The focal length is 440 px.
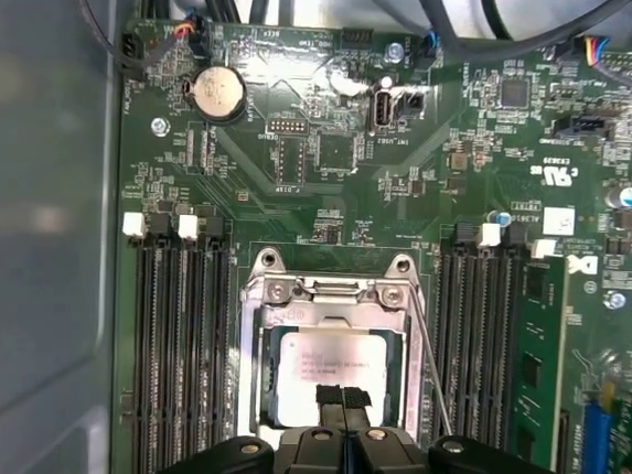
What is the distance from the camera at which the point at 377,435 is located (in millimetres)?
116

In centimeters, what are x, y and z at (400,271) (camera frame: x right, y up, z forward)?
(3.6, -1.5, 18.5)

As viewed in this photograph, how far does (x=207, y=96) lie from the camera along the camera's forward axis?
175 mm

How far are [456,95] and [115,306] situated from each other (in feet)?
0.553

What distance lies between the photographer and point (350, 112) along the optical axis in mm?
183

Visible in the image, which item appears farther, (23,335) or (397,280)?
(397,280)

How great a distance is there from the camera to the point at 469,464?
10.0 centimetres

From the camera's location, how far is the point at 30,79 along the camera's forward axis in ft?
0.407

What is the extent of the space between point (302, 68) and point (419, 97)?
0.163ft

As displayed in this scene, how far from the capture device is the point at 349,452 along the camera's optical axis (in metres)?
0.117

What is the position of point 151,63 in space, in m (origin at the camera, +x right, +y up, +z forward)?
(-0.062, 0.065, 0.164)

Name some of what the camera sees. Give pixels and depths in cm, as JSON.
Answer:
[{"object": "cpu", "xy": [334, 356], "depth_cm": 17.7}]

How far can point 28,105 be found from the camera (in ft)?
0.407

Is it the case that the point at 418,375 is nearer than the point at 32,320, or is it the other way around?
the point at 32,320

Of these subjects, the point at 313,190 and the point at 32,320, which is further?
the point at 313,190

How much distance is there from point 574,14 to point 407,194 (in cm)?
11.6

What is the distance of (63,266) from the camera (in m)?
0.147

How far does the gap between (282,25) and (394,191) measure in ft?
0.273
